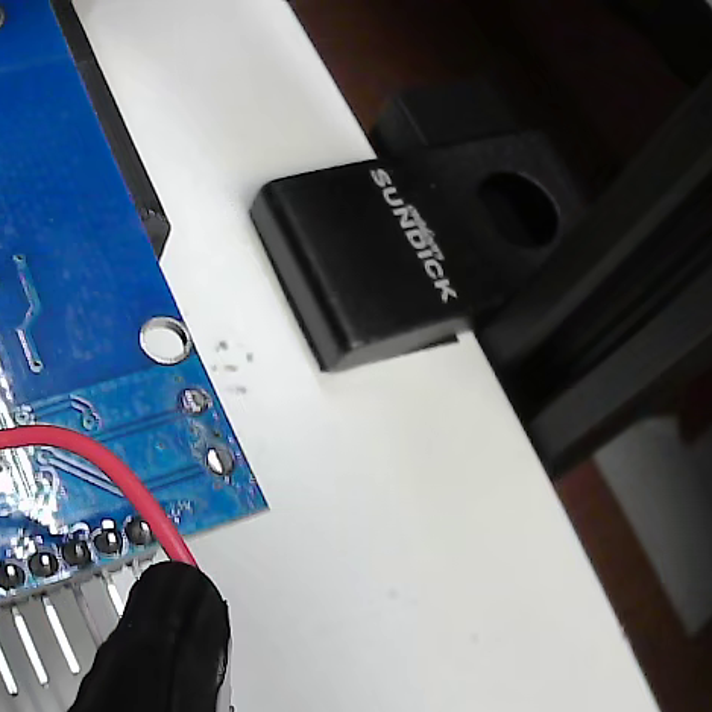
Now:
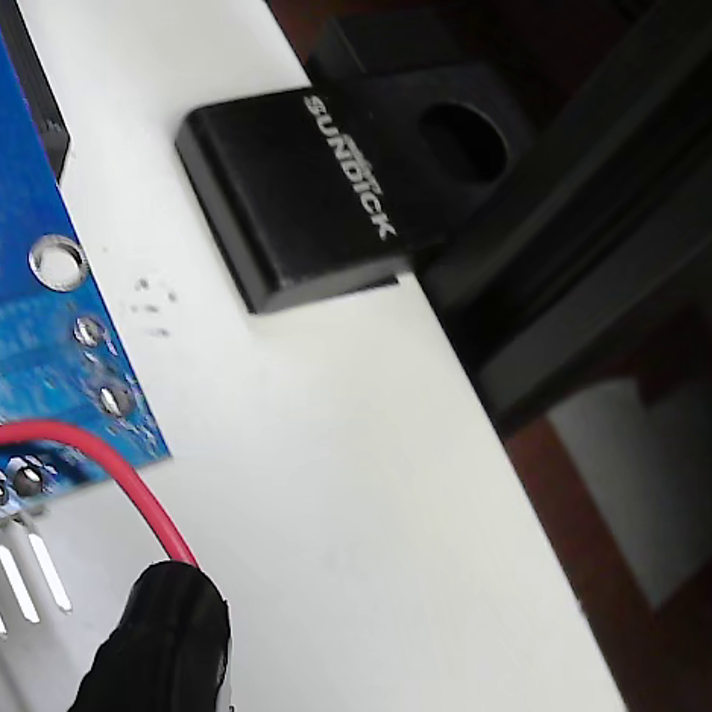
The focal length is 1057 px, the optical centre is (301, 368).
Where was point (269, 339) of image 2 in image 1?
[339, 394]
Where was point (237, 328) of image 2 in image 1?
[310, 385]
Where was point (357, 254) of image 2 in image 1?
[421, 316]
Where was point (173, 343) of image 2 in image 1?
[251, 399]
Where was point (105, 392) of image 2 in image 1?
[211, 454]
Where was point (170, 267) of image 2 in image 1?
[249, 329]
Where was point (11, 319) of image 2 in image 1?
[124, 390]
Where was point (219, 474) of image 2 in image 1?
[295, 520]
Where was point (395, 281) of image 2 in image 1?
[455, 339]
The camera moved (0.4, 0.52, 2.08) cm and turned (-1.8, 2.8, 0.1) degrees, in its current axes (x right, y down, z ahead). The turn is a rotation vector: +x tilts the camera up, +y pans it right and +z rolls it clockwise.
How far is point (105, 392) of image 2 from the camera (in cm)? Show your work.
Same point in image 1: (211, 454)
Lens distortion: small
Without the rotation = (211, 454) rotated by (1.8, -2.8, -0.1) degrees = (159, 421)
Parallax in x = 159 − 105 = 54 px
Pixels from centre = 159 − 301 = -142 px
Depth = (focal length × move right − pixels from centre × move ahead) ÷ parallax = (1057 × 0.4 − (-142) × 2.08) ÷ 54 = (422.8 − (-295.36)) ÷ 54 = 718.16 ÷ 54 = 13.3 cm
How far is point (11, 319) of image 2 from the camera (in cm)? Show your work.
Same point in image 1: (124, 390)
Lens distortion: too large to triangulate
Depth ≈ 13.4 cm
